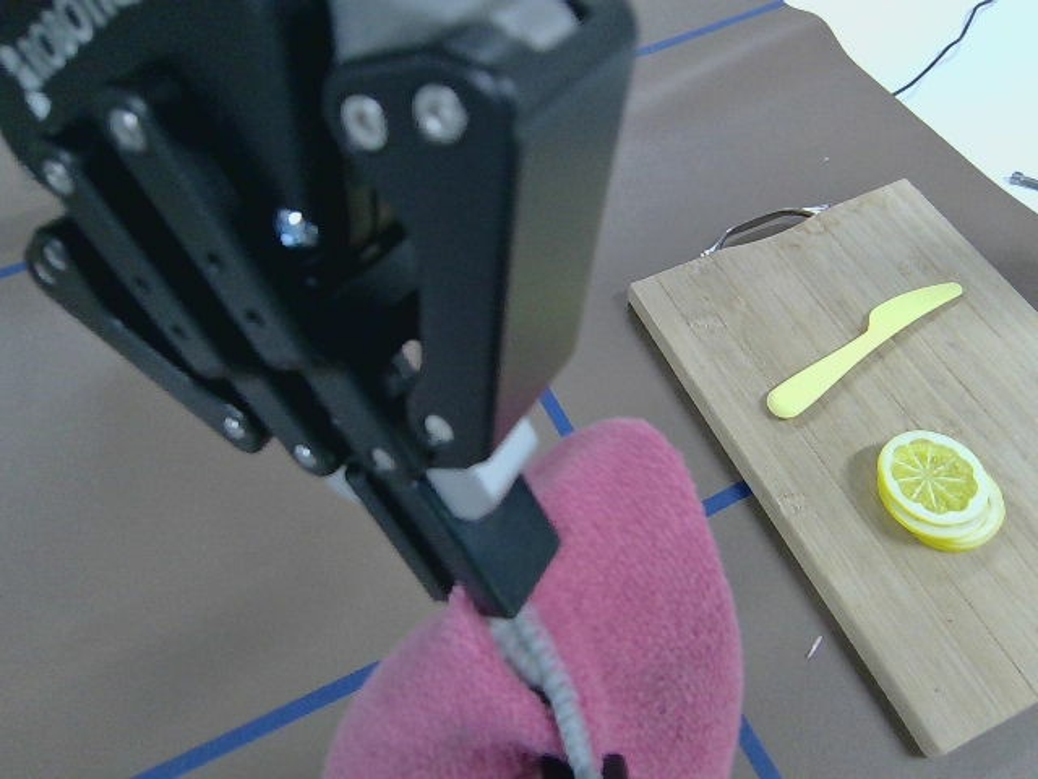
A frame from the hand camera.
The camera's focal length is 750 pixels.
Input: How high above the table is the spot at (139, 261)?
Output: 0.352 m
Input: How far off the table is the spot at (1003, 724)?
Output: 0.000 m
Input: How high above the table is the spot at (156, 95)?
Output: 0.377 m
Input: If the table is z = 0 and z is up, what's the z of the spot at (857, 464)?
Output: 0.016 m
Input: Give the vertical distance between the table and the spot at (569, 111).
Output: 0.384 m
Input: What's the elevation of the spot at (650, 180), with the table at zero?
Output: 0.000 m
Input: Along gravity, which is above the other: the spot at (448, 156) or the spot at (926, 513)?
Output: The spot at (448, 156)
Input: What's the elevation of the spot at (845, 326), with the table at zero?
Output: 0.016 m
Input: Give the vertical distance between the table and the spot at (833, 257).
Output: 0.016 m
